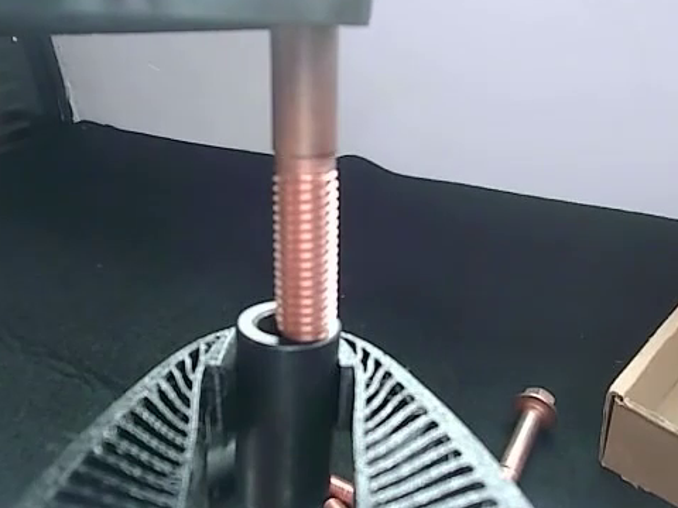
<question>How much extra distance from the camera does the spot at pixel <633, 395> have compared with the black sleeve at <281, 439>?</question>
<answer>around 6 inches</answer>
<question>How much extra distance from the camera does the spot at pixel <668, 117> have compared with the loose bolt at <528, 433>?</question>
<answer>around 6 inches</answer>
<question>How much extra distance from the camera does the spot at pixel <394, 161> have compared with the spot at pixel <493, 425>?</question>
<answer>around 10 inches</answer>
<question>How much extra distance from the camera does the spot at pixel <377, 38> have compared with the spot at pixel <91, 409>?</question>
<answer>around 7 inches</answer>
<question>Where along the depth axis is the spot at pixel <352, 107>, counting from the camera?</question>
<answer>around 22 inches</answer>
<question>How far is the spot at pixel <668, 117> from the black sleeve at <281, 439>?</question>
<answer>around 16 inches</answer>
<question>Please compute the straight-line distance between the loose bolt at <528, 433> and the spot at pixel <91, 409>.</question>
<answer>around 9 inches</answer>
